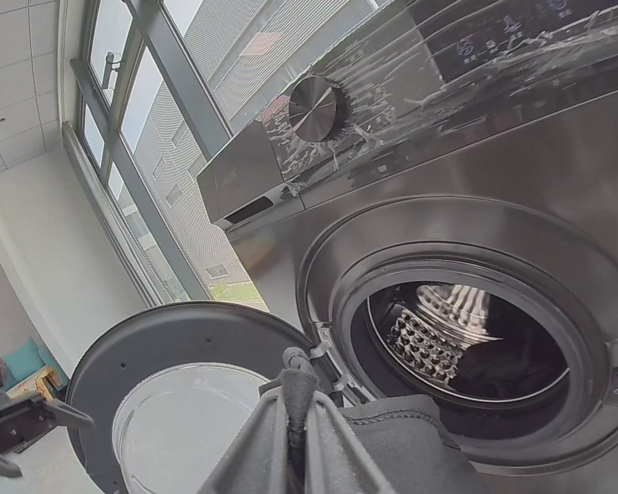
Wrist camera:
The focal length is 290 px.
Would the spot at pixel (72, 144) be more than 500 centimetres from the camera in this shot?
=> no
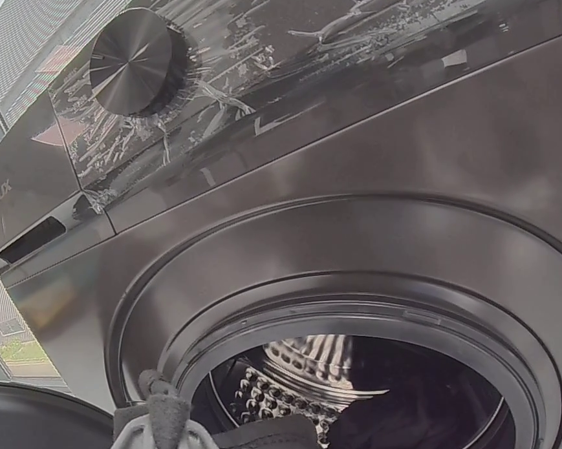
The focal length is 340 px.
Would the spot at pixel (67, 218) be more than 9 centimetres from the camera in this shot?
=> yes
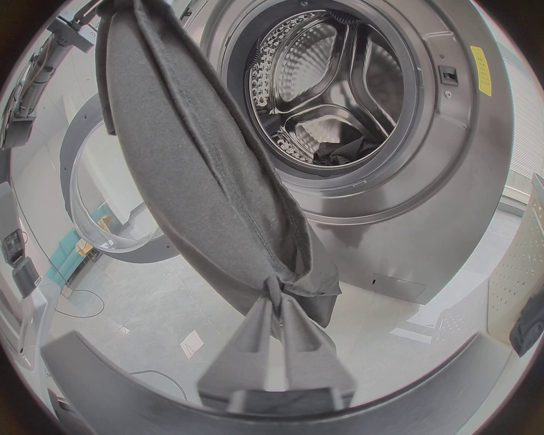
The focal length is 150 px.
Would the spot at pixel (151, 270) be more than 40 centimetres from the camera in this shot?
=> yes
